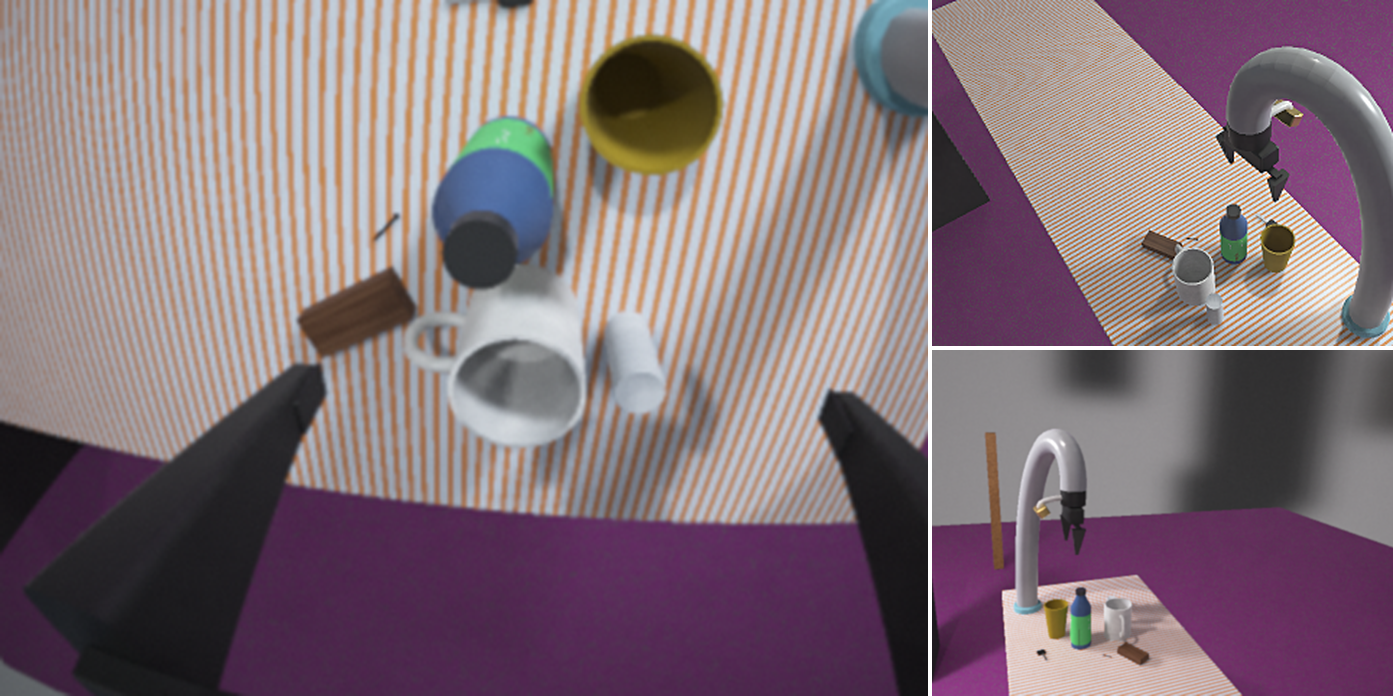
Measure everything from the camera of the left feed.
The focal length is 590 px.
Q: which is deeper the bottle at pixel 495,192 or the block at pixel 357,314
A: block
Q: which is deeper the mug at pixel 513,374 or the point at 597,570
A: point at 597,570
Q: which is deeper the point at 93,468 or the cylinder at pixel 631,362
A: point at 93,468
Q: which is deeper the point at 543,81 or the point at 522,537
A: point at 522,537
Q: Quick check: how far is the block at pixel 357,314 from the bottle at pixel 495,192? (Unit: centimetres) Roughly is fine. Number only.
A: 21
Q: From the cylinder at pixel 631,362, how far is the point at 522,537? (Unit: centimetres) Roughly is fine. Number only.
A: 157
